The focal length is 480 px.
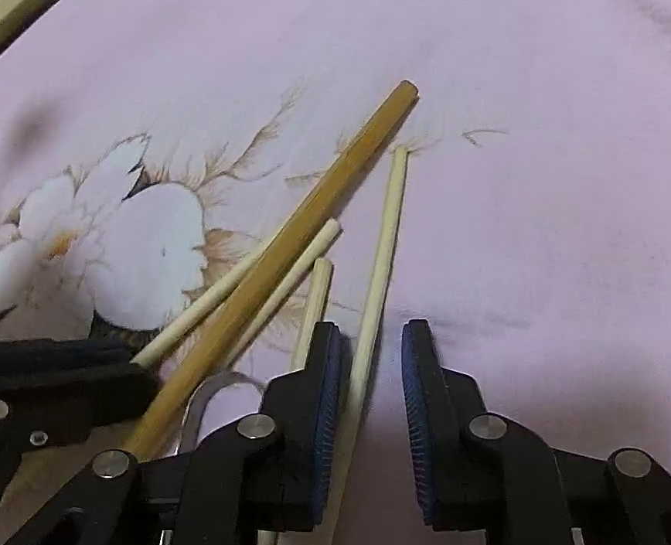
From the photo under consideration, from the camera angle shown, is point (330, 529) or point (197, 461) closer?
point (197, 461)

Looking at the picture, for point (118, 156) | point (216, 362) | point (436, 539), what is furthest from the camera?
point (118, 156)

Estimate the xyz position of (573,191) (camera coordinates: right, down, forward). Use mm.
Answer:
(72, -23, 130)

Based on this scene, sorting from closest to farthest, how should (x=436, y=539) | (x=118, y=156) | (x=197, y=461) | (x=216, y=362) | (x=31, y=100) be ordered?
1. (x=197, y=461)
2. (x=436, y=539)
3. (x=216, y=362)
4. (x=118, y=156)
5. (x=31, y=100)

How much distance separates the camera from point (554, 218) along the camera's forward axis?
128 mm

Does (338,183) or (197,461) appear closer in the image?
(197,461)

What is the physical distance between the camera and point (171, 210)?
152 millimetres

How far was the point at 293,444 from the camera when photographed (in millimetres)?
82

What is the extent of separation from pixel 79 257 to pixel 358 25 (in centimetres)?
14.3

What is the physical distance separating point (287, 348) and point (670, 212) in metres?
0.12

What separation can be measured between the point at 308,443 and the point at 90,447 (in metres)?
0.08

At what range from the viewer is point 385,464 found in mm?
109

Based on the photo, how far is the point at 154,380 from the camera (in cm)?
12.6

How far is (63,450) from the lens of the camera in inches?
4.72

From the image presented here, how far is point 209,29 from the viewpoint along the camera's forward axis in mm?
197

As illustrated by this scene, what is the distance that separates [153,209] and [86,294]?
37 mm

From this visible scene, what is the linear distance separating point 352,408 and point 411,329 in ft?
0.08

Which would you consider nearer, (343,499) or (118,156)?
(343,499)

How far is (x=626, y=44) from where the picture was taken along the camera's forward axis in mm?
148

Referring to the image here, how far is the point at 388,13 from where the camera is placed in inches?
7.08

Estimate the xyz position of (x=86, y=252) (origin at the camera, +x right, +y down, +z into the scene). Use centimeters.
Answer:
(-8.7, -0.5, 15.0)

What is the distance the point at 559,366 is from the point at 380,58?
0.13m

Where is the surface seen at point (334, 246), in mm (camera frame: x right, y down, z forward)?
(0, -8, 138)
